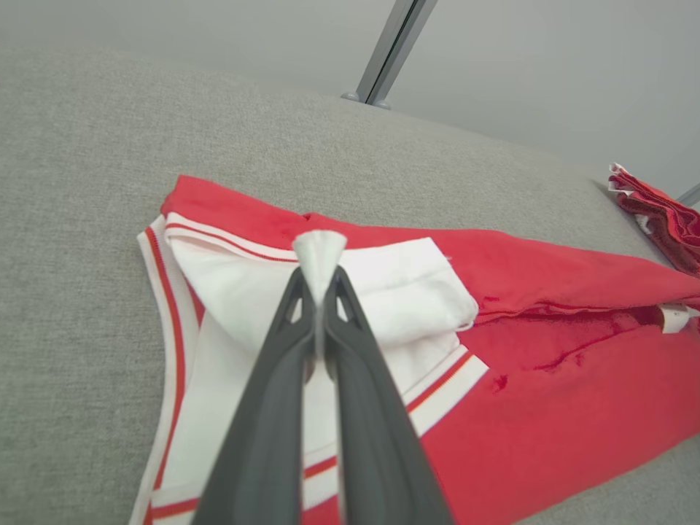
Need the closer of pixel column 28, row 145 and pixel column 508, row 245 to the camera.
pixel column 28, row 145

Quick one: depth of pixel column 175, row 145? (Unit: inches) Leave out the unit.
9.1

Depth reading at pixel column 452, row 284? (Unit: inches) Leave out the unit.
7.0

